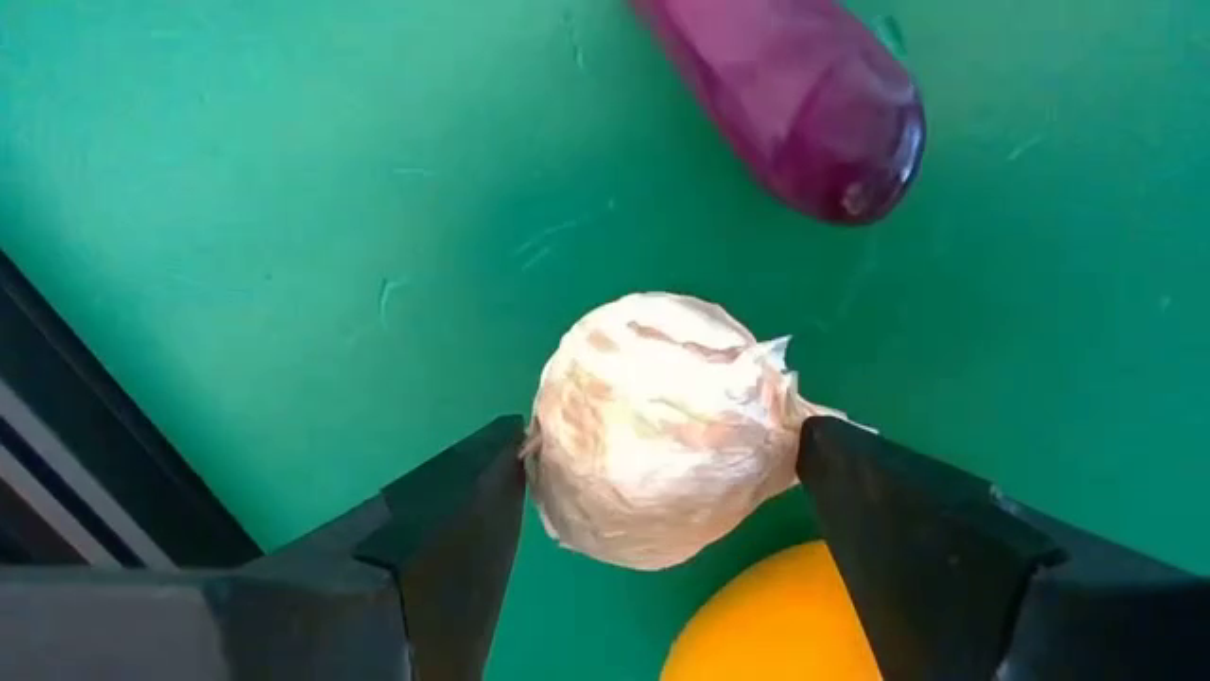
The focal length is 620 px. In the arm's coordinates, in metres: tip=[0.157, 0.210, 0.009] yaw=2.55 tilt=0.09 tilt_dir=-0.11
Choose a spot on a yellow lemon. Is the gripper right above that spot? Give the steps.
Yellow lemon: at (776, 627)
Where the gripper would land: (667, 453)
Error right in the picture ≈ 0.021 m
Error up in the picture ≈ -0.027 m
Picture right, in the arm's axes = (cos(yaw), sin(yaw)) = (cos(2.55), sin(2.55)) = (-0.830, 0.558)
Picture up, in the arm's axes = (-sin(yaw), cos(yaw)) = (-0.558, -0.830)
Move = error right × picture right + error up × picture up = 0.021 × (-0.830, 0.558) + (-0.027) × (-0.558, -0.830) = (-0.002, 0.034) m
New position = tip + move = (0.157, 0.210) + (-0.002, 0.034) = (0.155, 0.244) m
Length of the move = √((-0.002)² + 0.034²) = 0.034 m
Lined up (within 0.02 m)? 0.034 ≥ 0.02, so no
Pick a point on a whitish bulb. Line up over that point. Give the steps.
Whitish bulb: at (670, 407)
Where the gripper would land: (667, 453)
Error right in the picture ≈ 0.000 m
Error up in the picture ≈ 0.012 m
Picture right, in the arm's axes = (cos(yaw), sin(yaw)) = (cos(2.55), sin(2.55)) = (-0.830, 0.558)
Picture up, in the arm's axes = (-sin(yaw), cos(yaw)) = (-0.558, -0.830)
Move = error right × picture right + error up × picture up = 0.000 × (-0.830, 0.558) + 0.012 × (-0.558, -0.830) = (-0.007, -0.010) m
New position = tip + move = (0.157, 0.210) + (-0.007, -0.010) = (0.150, 0.200) m
Length of the move = √((-0.007)² + (-0.010)²) = 0.012 m
Already lined up (within 0.02 m)? 0.012 < 0.02, so yes
